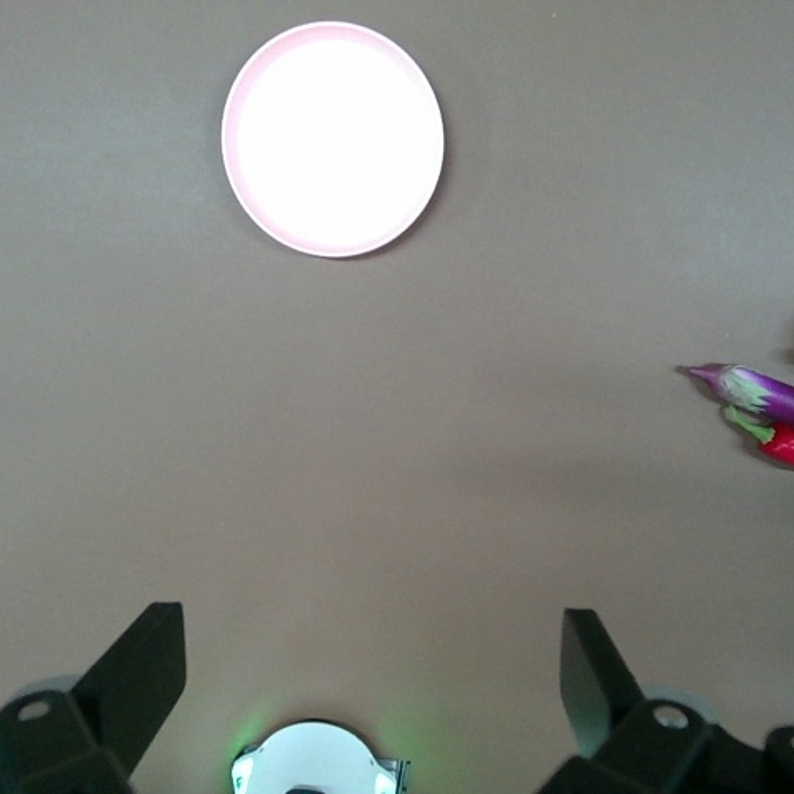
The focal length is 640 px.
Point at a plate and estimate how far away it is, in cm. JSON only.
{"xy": [333, 136], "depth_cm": 58.3}
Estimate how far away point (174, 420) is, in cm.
64.9
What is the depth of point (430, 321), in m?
0.628
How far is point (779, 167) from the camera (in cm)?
59.9
